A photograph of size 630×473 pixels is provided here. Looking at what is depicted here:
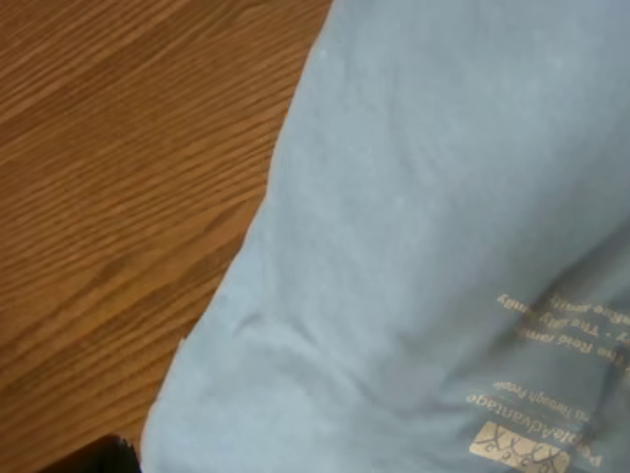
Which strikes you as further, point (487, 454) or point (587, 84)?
point (487, 454)

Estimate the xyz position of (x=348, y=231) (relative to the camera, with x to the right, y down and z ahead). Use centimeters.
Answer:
(1.6, -0.2, 26.4)

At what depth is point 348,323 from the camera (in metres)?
0.27

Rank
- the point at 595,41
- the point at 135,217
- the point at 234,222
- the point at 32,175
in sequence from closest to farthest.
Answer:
1. the point at 595,41
2. the point at 234,222
3. the point at 135,217
4. the point at 32,175

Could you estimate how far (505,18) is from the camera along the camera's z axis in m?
0.23

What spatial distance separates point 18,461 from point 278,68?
272 mm

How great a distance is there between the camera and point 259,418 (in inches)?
11.31

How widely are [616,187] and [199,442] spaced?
23.8 cm

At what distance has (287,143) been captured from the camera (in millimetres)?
273

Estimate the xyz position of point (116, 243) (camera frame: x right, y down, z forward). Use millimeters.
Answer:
(-103, 4, 314)

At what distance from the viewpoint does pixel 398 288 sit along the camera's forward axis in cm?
25.6

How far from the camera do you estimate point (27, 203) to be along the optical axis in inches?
13.15

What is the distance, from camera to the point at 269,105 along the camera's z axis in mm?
275

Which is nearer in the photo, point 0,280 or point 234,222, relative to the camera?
point 234,222

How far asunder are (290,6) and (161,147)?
0.311 ft

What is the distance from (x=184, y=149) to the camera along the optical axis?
294 millimetres

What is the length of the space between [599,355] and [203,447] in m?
0.20

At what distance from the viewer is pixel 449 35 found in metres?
0.24

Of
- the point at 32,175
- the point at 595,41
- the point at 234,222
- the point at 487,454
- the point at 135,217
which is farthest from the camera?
the point at 32,175

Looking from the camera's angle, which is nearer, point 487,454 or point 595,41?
point 595,41

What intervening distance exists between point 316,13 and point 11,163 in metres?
0.19

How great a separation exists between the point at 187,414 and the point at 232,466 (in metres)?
0.04

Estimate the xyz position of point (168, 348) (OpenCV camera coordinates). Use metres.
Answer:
(-0.075, 0.058, 0.305)
